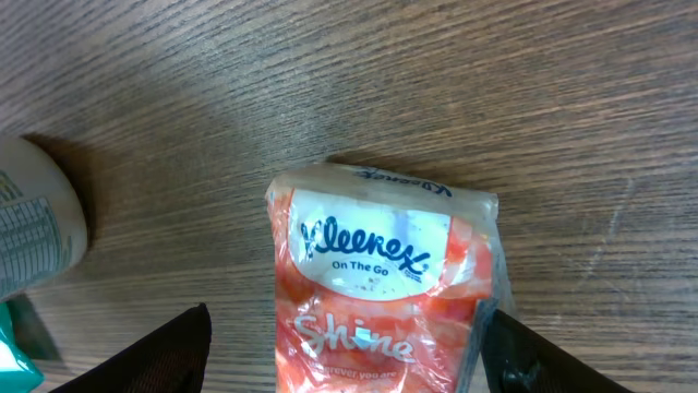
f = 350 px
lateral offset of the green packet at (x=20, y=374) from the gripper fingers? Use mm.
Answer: left by 193
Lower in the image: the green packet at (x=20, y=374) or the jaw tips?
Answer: the green packet at (x=20, y=374)
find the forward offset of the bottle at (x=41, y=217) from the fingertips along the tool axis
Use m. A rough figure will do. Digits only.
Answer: 0.05
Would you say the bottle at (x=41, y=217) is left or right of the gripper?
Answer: left
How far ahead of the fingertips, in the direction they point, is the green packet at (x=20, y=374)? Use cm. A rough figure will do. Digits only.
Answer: 7
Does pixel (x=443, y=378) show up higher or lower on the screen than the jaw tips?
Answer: lower
